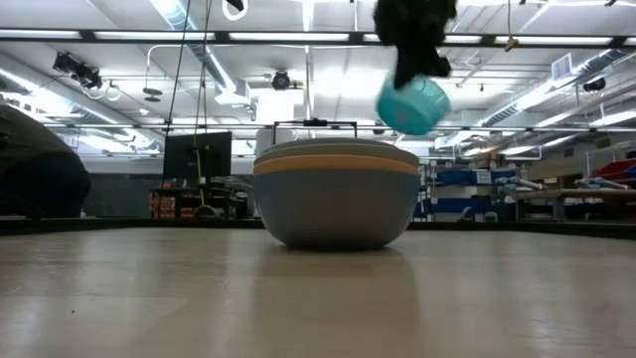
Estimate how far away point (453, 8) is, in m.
0.48
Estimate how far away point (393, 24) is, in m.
0.51
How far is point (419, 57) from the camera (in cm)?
46.3
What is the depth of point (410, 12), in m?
0.44
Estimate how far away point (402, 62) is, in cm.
47.2
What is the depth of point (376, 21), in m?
0.51
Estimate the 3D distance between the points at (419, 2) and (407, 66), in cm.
8.5
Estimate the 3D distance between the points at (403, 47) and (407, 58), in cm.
2.1
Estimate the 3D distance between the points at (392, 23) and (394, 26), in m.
0.007
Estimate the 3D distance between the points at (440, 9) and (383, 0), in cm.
9.5
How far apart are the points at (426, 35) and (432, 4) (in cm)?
5.7
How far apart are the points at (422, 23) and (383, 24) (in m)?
0.08
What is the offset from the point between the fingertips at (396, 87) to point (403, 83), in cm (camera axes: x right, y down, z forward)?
1.1, -0.5, -0.2
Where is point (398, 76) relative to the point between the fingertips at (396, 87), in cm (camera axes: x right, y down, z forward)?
0.3, -1.4, -0.7
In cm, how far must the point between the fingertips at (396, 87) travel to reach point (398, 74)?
1.9
